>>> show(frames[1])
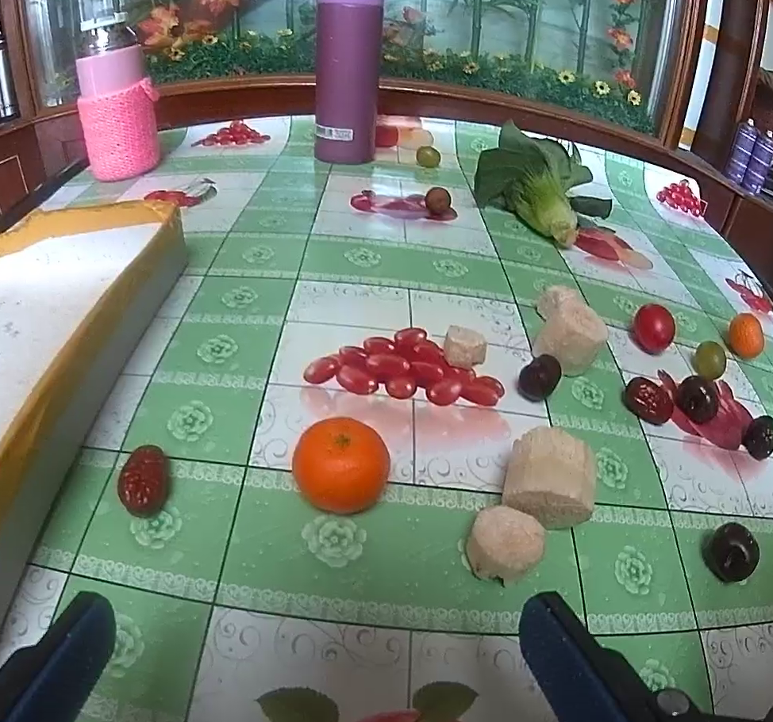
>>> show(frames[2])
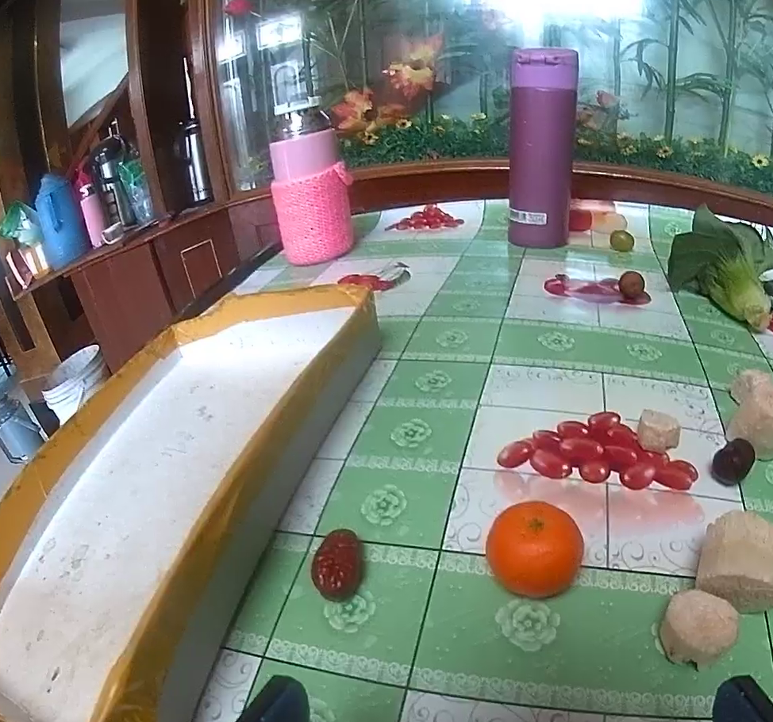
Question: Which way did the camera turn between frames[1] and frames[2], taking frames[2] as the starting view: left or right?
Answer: Right.

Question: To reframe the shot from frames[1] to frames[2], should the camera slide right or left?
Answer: Left.

